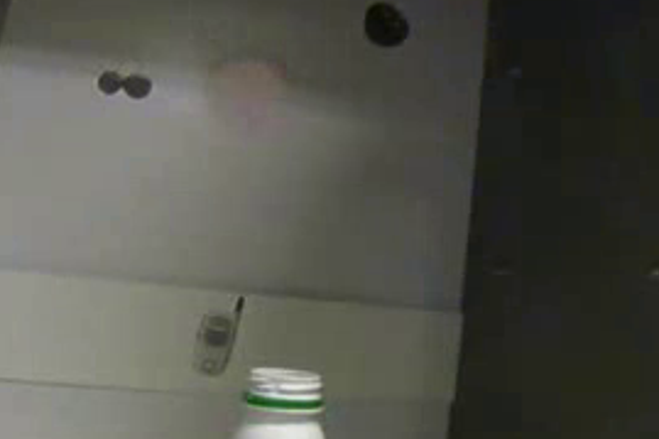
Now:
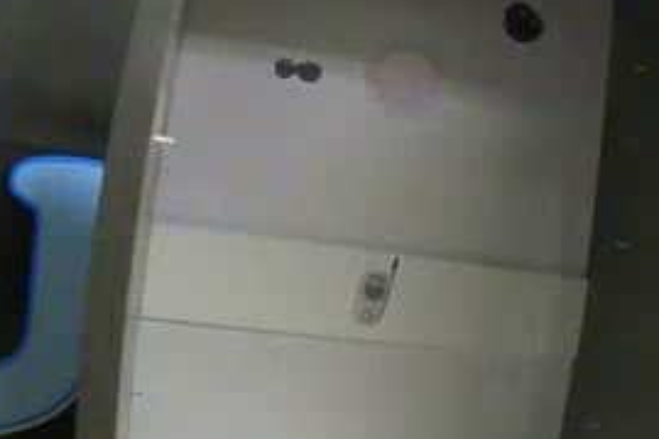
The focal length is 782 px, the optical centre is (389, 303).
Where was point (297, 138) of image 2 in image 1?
[125, 162]
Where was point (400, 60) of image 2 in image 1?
[243, 70]
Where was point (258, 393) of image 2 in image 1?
out of view
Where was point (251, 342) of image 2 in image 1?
[76, 398]
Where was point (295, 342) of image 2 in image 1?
[127, 396]
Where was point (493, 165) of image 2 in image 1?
[349, 186]
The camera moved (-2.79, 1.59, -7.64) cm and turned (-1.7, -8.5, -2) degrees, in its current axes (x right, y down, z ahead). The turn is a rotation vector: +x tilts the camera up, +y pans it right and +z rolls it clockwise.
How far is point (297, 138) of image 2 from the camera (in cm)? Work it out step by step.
In image 1: (125, 162)
Lens distortion: too large to triangulate
Depth by eye ≈ 57.4 cm
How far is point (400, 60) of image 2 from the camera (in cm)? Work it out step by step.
In image 1: (243, 70)
Lens distortion: too large to triangulate
Depth by eye ≈ 59.5 cm
